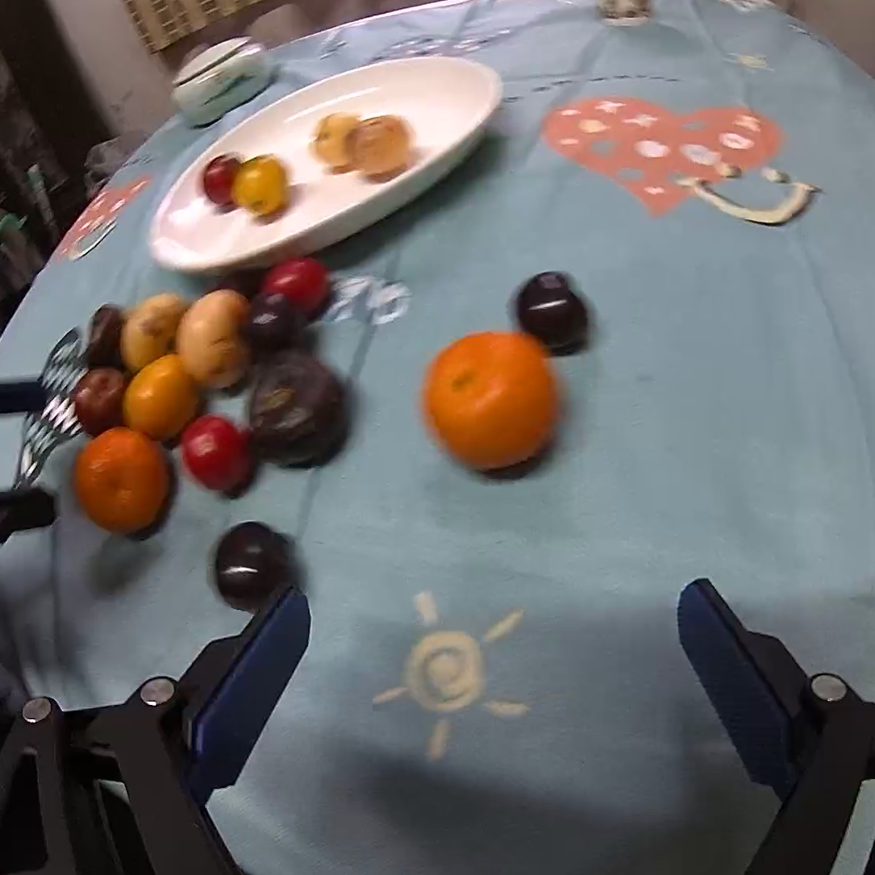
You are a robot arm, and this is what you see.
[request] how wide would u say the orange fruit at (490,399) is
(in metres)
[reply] 0.041 m
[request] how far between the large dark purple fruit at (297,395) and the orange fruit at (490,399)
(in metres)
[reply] 0.080 m
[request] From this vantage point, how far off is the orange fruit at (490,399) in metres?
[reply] 0.141 m
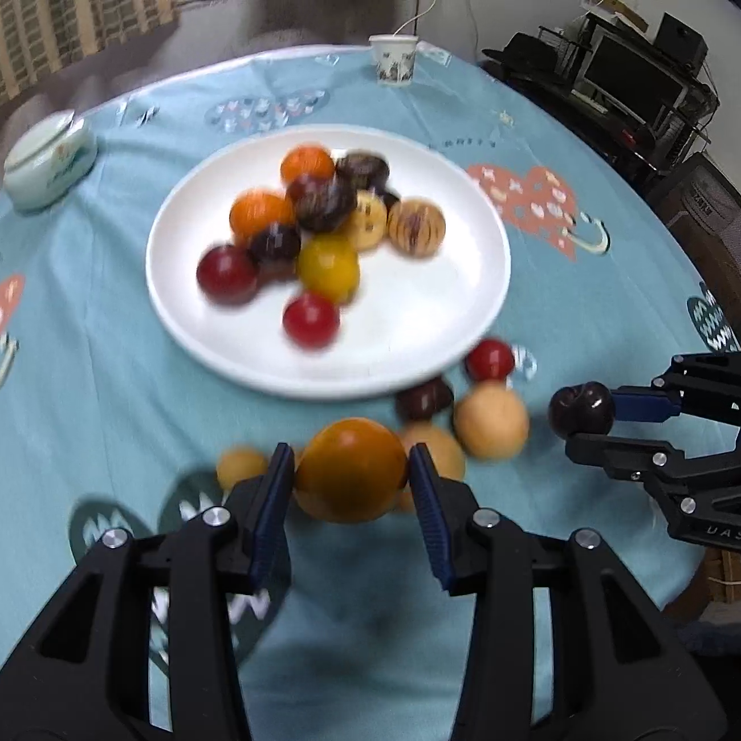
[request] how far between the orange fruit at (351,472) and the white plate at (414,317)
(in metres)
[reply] 0.135 m
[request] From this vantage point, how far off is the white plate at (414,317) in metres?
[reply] 0.221 m
